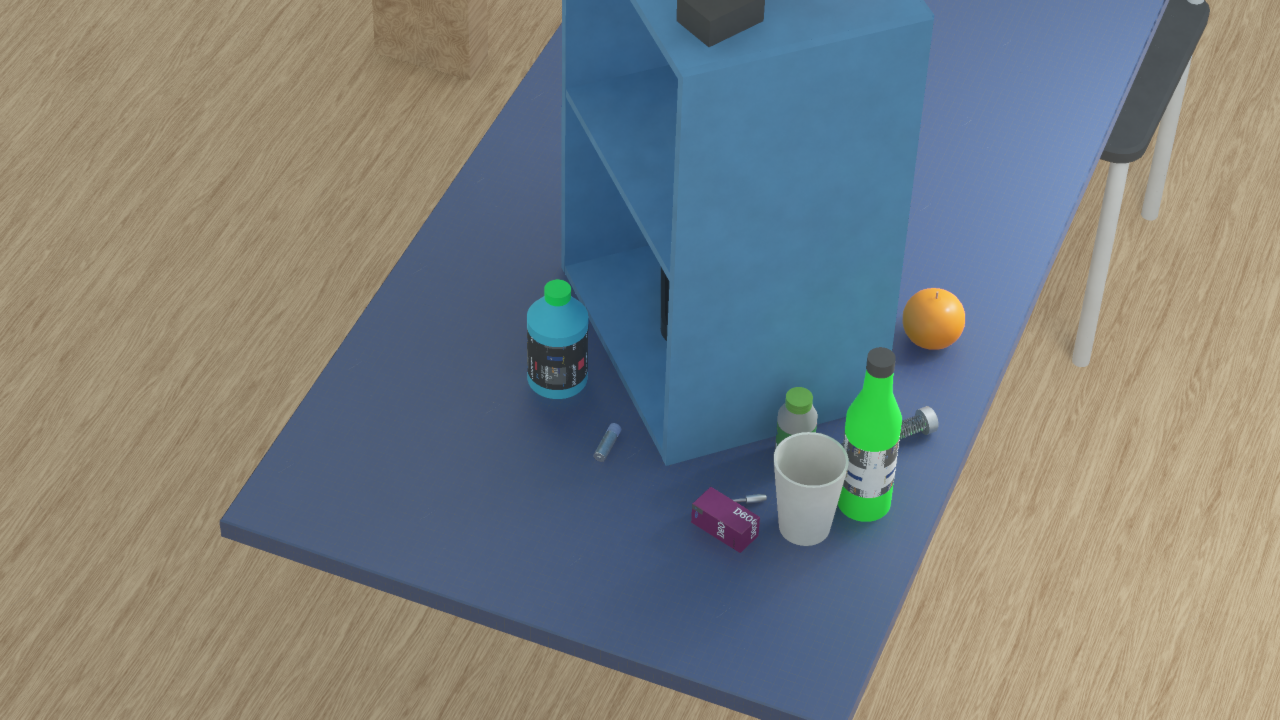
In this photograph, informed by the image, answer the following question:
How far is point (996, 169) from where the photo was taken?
11.372 ft

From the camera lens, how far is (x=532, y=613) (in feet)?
9.676

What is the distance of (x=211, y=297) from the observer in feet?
14.563

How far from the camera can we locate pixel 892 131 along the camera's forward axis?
2.859 m

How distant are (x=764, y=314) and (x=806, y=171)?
201 millimetres

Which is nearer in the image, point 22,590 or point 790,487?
point 790,487

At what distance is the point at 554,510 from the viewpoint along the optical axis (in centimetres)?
305.2

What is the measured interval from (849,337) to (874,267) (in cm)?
10.4

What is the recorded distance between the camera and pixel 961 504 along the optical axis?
4165 millimetres

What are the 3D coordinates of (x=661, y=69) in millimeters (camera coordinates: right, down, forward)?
(25, -332, 3136)

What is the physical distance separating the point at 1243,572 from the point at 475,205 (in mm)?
1393

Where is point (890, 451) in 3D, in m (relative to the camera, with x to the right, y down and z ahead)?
(0.272, 0.099, 2.978)

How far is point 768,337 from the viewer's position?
3014 millimetres

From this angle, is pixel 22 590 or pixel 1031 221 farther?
pixel 22 590

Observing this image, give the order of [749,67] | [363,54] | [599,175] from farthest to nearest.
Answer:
[363,54] > [599,175] > [749,67]

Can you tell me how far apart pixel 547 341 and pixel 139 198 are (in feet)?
5.521

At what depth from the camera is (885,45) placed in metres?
2.768
